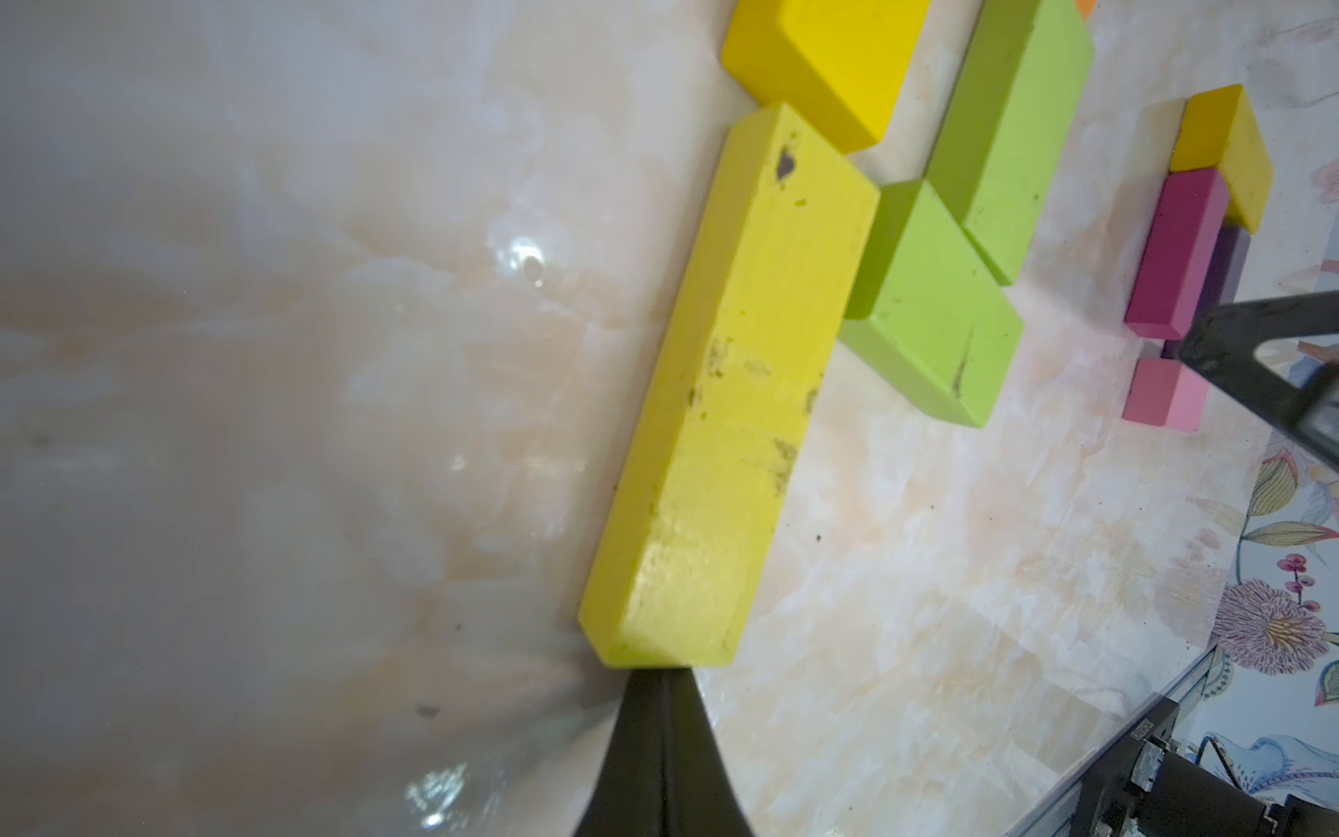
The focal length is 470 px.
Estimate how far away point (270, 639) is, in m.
0.06
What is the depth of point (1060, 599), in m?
0.22
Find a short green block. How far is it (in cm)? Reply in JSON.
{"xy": [1029, 54], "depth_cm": 10.2}
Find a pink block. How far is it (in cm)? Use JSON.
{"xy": [1192, 204], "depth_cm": 18.9}
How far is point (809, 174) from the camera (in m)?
0.07
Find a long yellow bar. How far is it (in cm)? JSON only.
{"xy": [755, 321], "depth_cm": 7.3}
